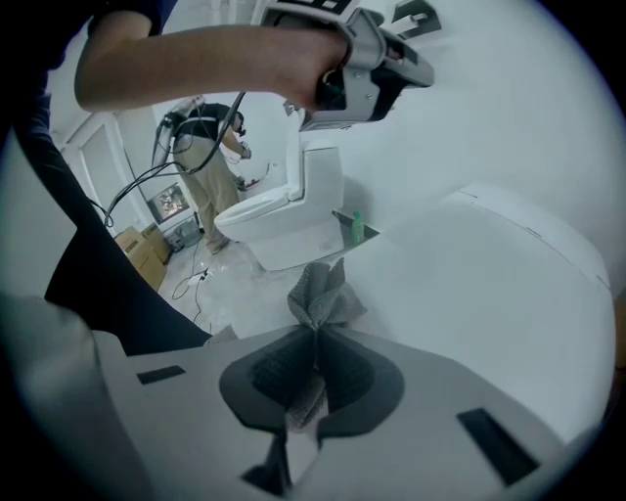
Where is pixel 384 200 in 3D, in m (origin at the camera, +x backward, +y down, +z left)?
(-0.780, -0.298, -0.403)

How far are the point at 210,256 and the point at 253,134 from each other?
1.653m

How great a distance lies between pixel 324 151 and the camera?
618mm

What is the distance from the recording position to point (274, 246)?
2.933ft

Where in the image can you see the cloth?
(321,291)

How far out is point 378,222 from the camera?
90.9 cm

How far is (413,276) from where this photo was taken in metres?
0.138

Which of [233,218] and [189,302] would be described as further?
[189,302]

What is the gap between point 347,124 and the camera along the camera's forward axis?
0.122m

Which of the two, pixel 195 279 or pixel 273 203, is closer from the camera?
pixel 273 203

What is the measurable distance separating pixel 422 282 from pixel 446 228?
11.7 cm

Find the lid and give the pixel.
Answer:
(469, 285)

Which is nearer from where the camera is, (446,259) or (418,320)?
(418,320)

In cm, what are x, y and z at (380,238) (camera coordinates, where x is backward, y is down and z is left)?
(-19.4, -1.9, -9.1)

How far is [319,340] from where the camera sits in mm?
96

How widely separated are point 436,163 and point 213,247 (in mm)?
1872

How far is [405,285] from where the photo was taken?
134mm

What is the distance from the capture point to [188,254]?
5.386 feet

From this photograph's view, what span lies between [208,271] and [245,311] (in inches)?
28.75
